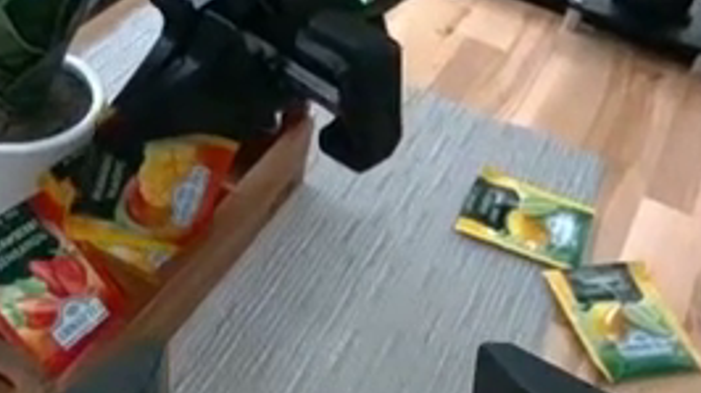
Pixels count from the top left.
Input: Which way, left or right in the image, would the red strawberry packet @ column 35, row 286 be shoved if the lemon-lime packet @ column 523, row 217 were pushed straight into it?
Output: left
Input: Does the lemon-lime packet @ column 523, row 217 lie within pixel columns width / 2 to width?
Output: yes
